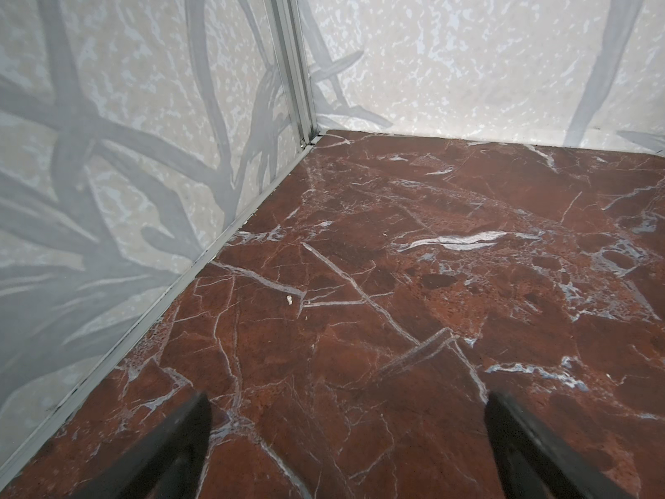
**Question:** Depth of the point at x=418, y=483 from the viewer (meters)? Format: JSON
**Answer:** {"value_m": 0.142}

**Question:** Please report the distance between the lens and the point at x=161, y=338. Give it in meters. Format: JSON
**Answer:** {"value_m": 0.227}

**Question:** The point at x=505, y=160 is how far from the camera (meters)? Format: JSON
**Answer:** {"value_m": 0.322}

**Question:** Can you measure the point at x=363, y=478 to the point at x=418, y=483 (meters)? Format: JSON
**Answer:** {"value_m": 0.028}

**Question:** camera to the point at x=237, y=248 distance pls
Give it in meters. Format: JSON
**Answer:** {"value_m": 0.285}

**Question:** In the actual world, the point at x=560, y=61 is how far from the point at x=505, y=160 (meters)? Format: JSON
**Answer:** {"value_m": 0.122}

**Question:** Would you say the point at x=560, y=61 or the point at x=363, y=478 is farther from the camera? Format: JSON
**Answer:** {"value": "point at x=560, y=61"}

